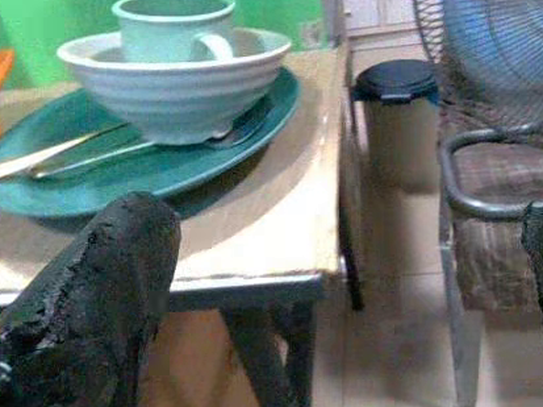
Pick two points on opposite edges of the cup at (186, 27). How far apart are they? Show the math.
True span ≈ 6.9 cm
Edges: (120, 27), (230, 27)
Span in the image = 230 - 120 = 110 px
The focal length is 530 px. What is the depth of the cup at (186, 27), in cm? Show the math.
Depth = focal length · true span / span in the image = 530 · 6.9 / 110 = 33.2 cm
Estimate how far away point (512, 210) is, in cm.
67.3
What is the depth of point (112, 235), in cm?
7.7
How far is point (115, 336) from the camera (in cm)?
7.0
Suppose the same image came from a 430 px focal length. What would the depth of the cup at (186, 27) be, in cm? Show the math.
Depth = focal length · true span / span in the image = 430 · 6.9 / 110 = 27.0 cm
